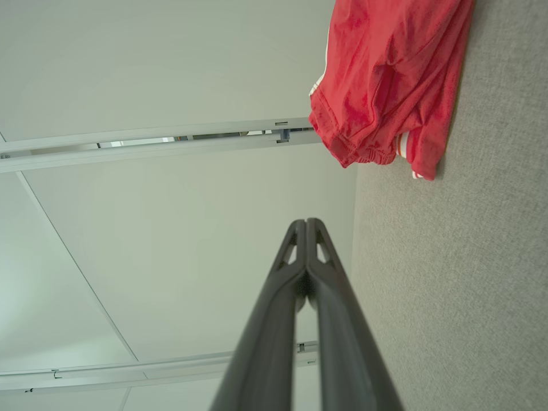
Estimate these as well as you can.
checking depth order, the surface at (184, 38) or the surface at (50, 145) nearer the camera?
=> surface at (184, 38)
Say the depth of the surface at (436, 89). In cm, please. Digits only.
=> 18.5
Can you tell how far the surface at (217, 256) is from the camera? In cm, please. Digits only.
=> 85.5
